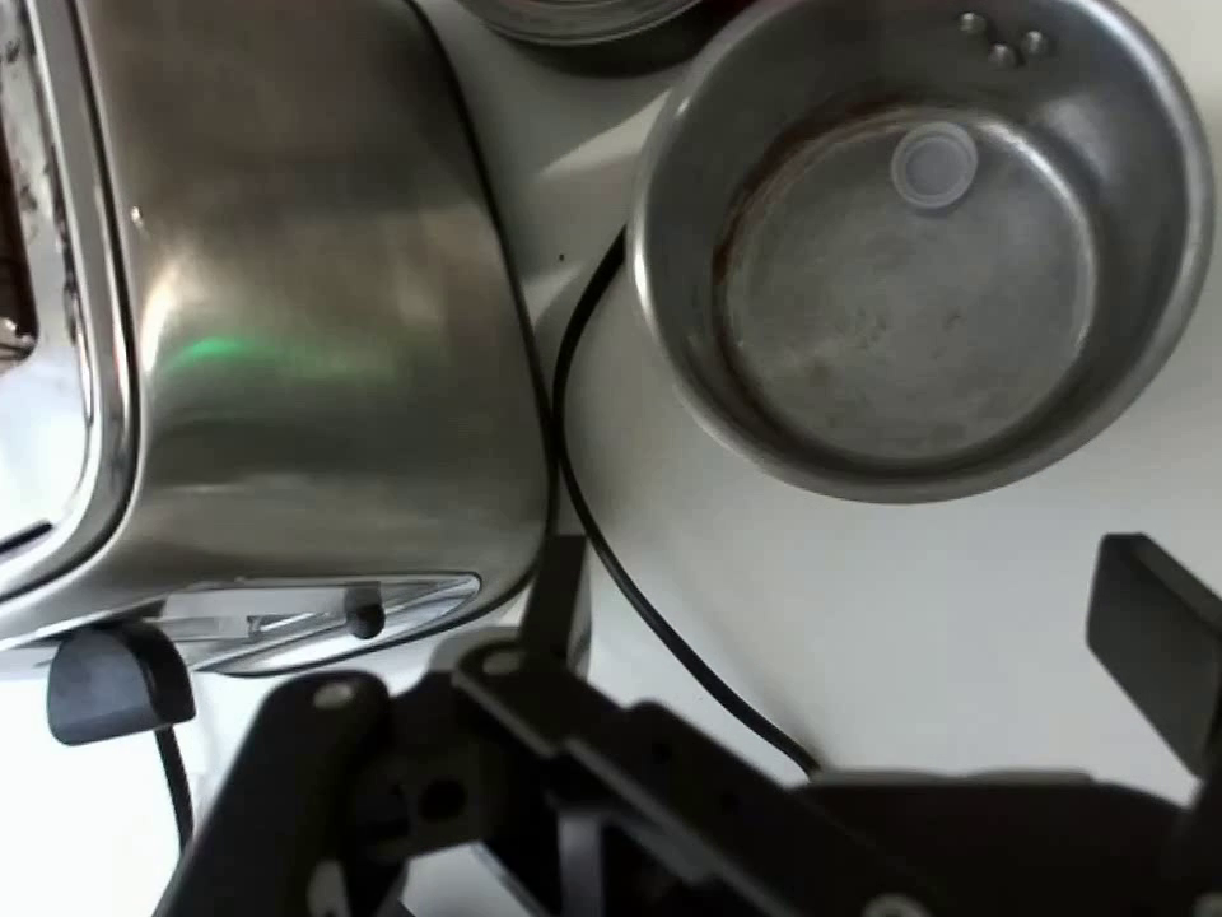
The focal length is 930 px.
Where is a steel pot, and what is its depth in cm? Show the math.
Position in the image: (917, 476)
Edges: (634, 252), (1208, 252)
Span in pixels = 1208 - 634 = 574 px
True span ~ 15.0 cm
Depth = focal length * true span / span in pixels = 930 * 15.0 / 574 = 24.3 cm
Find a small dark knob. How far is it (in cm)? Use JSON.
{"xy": [365, 613], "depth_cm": 31.0}
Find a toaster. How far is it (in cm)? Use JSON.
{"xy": [318, 330], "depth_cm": 23.9}
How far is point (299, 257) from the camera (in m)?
0.240
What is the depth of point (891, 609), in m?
0.322
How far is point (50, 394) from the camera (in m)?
0.199
